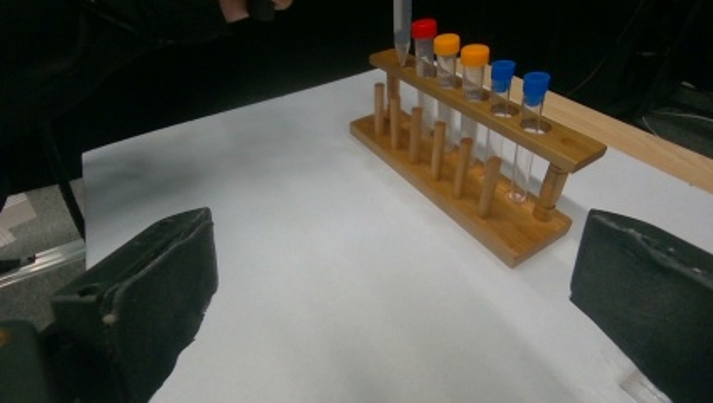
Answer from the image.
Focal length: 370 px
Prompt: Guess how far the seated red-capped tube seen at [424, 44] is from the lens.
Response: 32.2 cm.

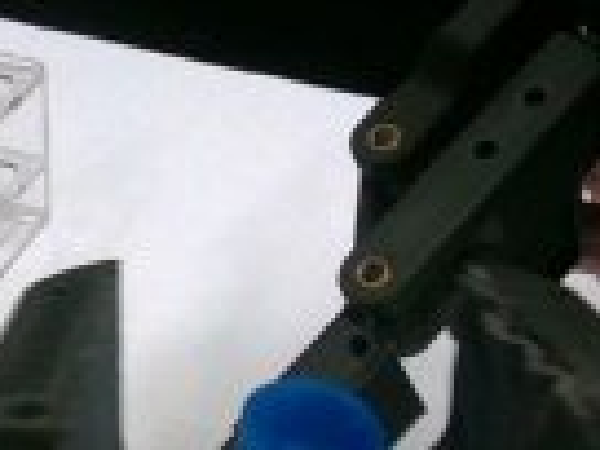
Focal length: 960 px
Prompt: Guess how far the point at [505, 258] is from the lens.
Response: 15.1 cm.

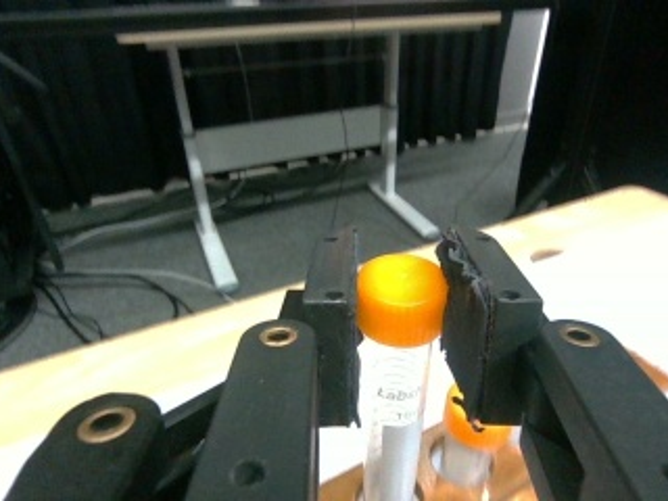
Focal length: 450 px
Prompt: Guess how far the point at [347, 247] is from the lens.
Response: 10.0 cm.

